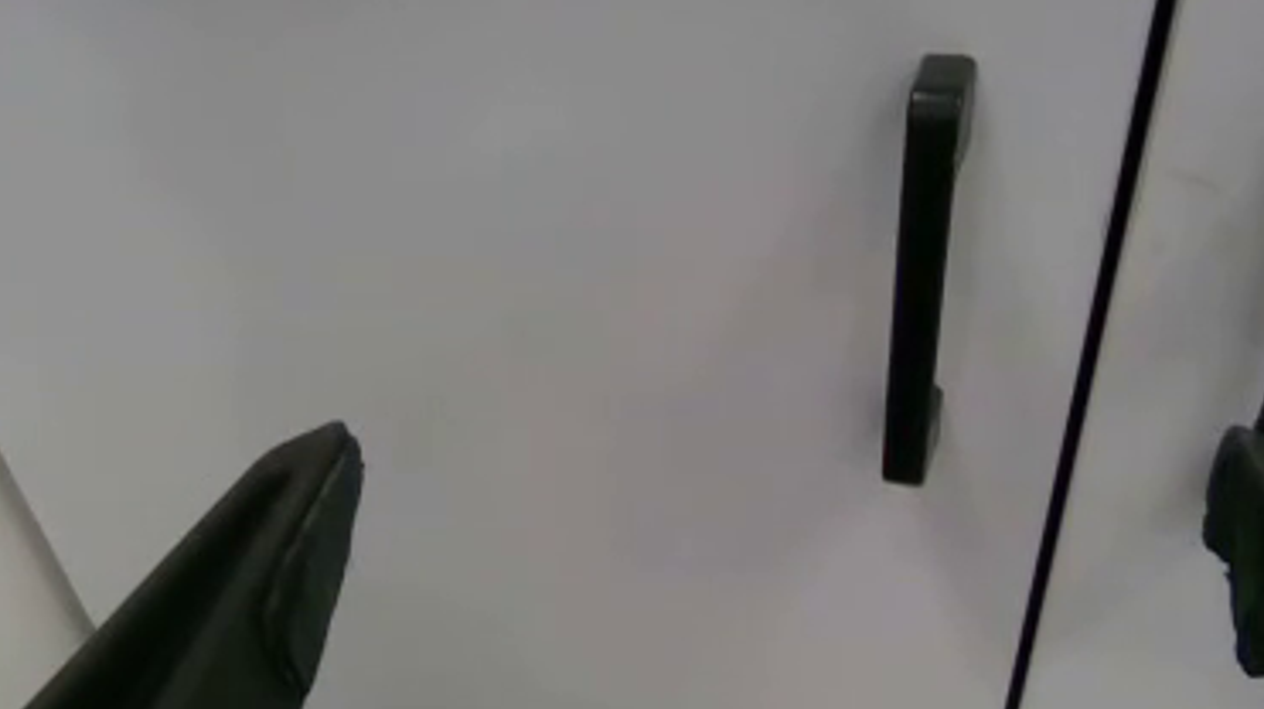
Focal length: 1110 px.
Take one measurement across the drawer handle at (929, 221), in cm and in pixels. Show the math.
True span: about 9.8 cm
Edge pixels: (906, 481), (944, 57)
Span in the image = sqrt((944 - 906)^2 + (481 - 57)^2) = 426 px
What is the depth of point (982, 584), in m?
0.318
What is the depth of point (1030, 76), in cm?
22.7
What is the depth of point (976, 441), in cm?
28.8
